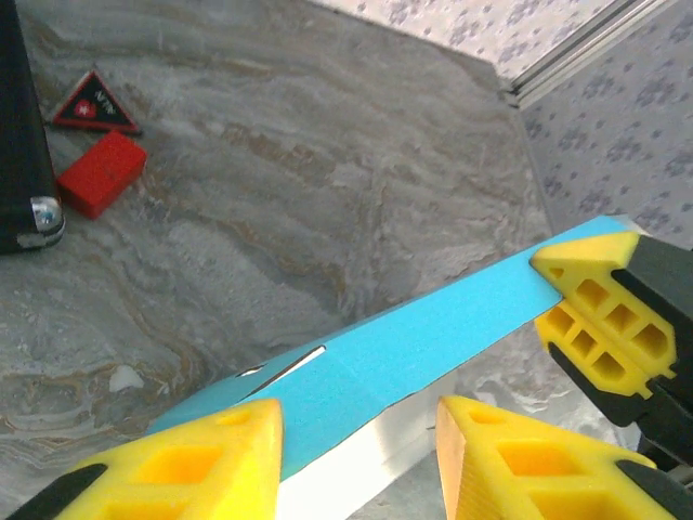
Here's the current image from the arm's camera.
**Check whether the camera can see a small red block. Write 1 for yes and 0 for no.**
1

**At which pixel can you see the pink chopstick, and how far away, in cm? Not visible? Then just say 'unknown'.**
unknown

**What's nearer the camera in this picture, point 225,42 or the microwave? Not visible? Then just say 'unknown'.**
unknown

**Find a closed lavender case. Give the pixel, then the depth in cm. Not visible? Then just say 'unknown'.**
unknown

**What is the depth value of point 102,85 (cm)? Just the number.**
34.8

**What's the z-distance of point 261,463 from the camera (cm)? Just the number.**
7.5

